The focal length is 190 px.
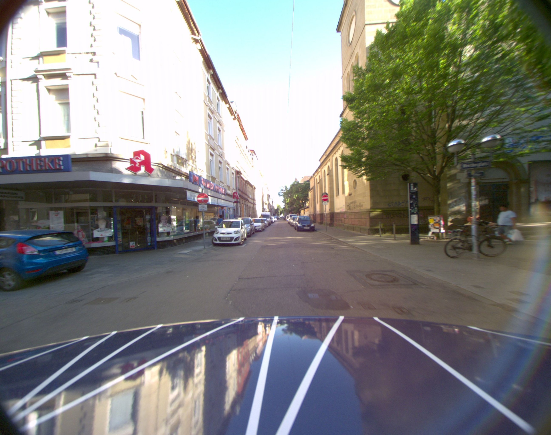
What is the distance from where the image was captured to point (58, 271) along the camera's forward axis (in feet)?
17.4

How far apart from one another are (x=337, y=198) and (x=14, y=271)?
72.4ft

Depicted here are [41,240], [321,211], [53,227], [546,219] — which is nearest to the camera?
[41,240]

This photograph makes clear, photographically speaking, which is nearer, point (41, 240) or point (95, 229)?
point (41, 240)

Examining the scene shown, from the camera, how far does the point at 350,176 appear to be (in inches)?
639

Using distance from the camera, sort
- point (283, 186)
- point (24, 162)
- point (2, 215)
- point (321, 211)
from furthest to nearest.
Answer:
point (283, 186) > point (321, 211) > point (2, 215) > point (24, 162)

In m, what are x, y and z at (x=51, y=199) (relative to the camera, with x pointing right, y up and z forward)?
(-11.50, 1.01, 9.90)

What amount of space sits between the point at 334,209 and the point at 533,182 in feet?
47.2

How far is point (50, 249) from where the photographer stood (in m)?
5.23

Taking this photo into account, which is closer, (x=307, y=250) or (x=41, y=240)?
(x=41, y=240)

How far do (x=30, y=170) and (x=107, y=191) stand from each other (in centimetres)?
222

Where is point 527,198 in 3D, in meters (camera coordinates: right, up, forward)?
(15.07, 1.27, 11.64)

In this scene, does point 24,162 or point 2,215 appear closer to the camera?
point 24,162

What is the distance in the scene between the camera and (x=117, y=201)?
40.9ft

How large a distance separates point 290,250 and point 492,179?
45.0ft

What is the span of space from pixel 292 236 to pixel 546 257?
10.8 metres

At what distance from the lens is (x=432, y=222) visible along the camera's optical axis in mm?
10144

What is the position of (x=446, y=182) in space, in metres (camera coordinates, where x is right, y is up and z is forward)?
(10.41, 2.30, 11.87)

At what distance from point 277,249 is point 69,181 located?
26.3ft

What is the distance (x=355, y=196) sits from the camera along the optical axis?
15.4 m

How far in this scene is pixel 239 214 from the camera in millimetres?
26021

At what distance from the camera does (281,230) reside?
19410 mm

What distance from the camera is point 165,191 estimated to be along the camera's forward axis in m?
9.15
